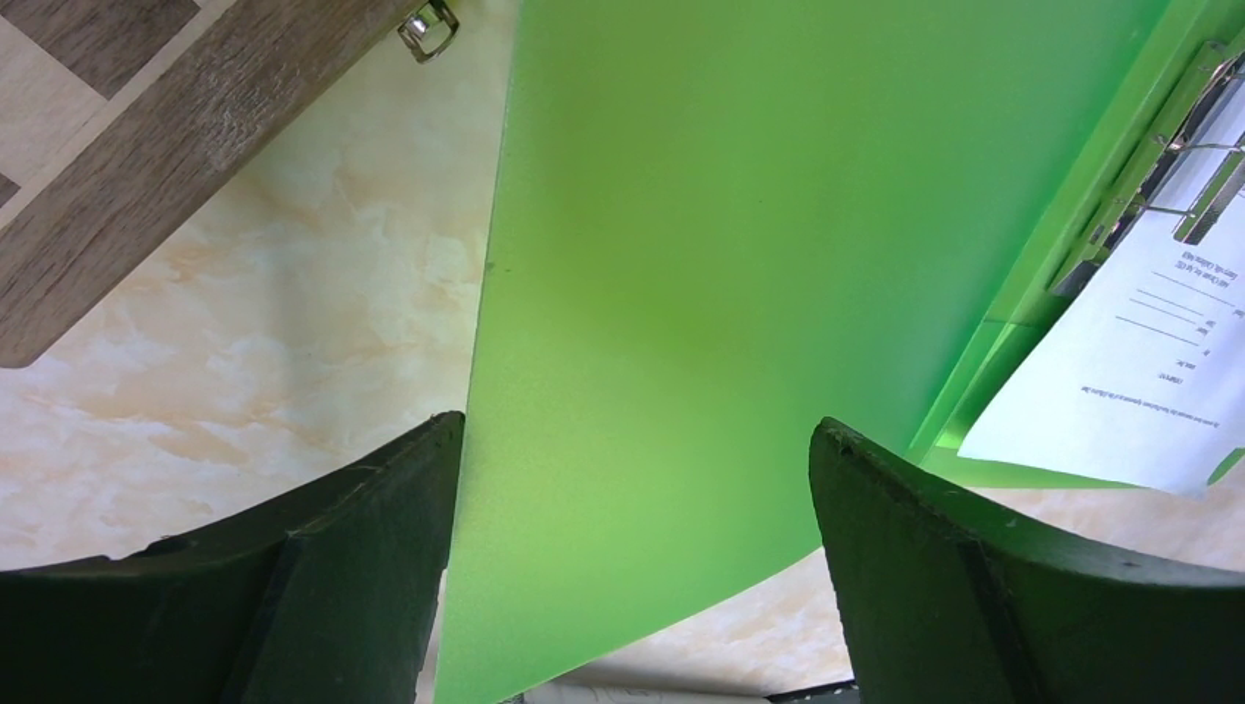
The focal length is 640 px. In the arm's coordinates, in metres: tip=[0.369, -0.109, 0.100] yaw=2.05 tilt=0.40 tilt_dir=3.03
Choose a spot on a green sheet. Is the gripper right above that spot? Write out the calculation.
Green sheet: pixel (784, 162)
Spot straight below the gripper: (577, 288)
Offset right in the picture ≈ 0.065 m
Offset up in the picture ≈ 0.043 m
Picture right, in the arm's axes = (cos(yaw), sin(yaw)) = (cos(2.05), sin(2.05)) = (-0.461, 0.887)
Picture up, in the arm's axes = (-sin(yaw), cos(yaw)) = (-0.887, -0.461)
Move = offset right · picture right + offset up · picture up = 0.065 · (-0.461, 0.887) + 0.043 · (-0.887, -0.461) = (-0.068, 0.038) m
New position = tip + move = (0.369, -0.109) + (-0.068, 0.038) = (0.301, -0.071) m
Distance to move = √((-0.068)² + 0.038²) = 0.078 m
Lined up (within 0.02 m)? 0.078 ≥ 0.02, so no
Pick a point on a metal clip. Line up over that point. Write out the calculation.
Metal clip: pixel (413, 28)
Spot straight below the gripper: (577, 288)
Offset right in the picture ≈ -0.040 m
Offset up in the picture ≈ 0.082 m
Picture right, in the arm's axes = (cos(yaw), sin(yaw)) = (cos(2.05), sin(2.05)) = (-0.461, 0.887)
Picture up, in the arm's axes = (-sin(yaw), cos(yaw)) = (-0.887, -0.461)
Move = offset right · picture right + offset up · picture up = -0.040 · (-0.461, 0.887) + 0.082 · (-0.887, -0.461) = (-0.054, -0.073) m
New position = tip + move = (0.369, -0.109) + (-0.054, -0.073) = (0.315, -0.182) m
Distance to move = √((-0.054)² + (-0.073)²) = 0.091 m
Lined up before the move (within 0.02 m)? 0.091 ≥ 0.02, so no
